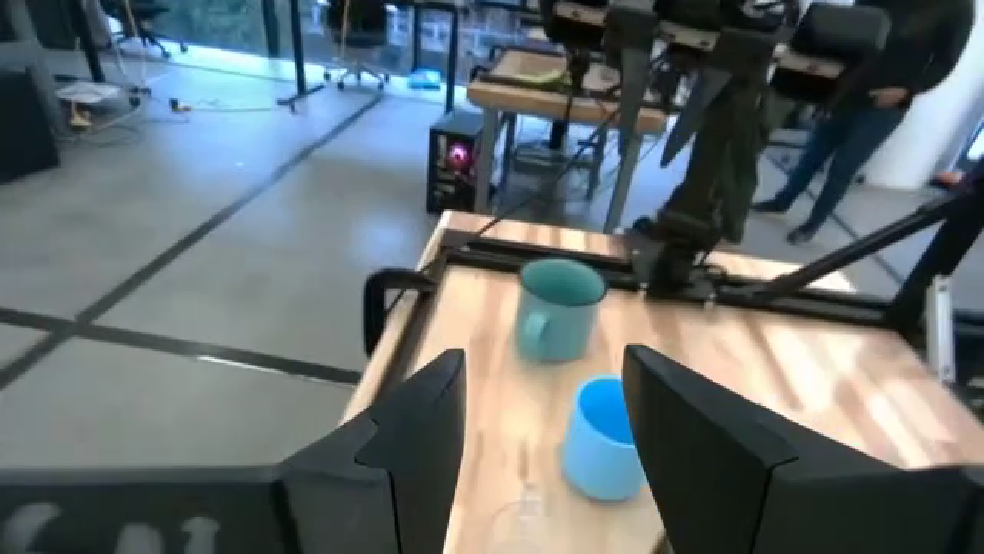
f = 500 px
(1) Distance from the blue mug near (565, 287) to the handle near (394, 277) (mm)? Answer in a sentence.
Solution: The blue mug near (565, 287) lies at a distance from the handle near (394, 277) of about 231 millimetres.
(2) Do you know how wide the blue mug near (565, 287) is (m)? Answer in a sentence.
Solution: To fit around the blue mug near (565, 287), the fingers should spread 0.09 metres.
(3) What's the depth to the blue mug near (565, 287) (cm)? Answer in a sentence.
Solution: The depth of the blue mug near (565, 287) is 64 centimetres.
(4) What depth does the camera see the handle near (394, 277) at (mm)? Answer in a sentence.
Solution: The distance between the lens and the handle near (394, 277) is 681 millimetres.
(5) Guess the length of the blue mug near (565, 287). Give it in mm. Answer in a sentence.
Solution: At its longest, the blue mug near (565, 287) measures roughly 132 millimetres.
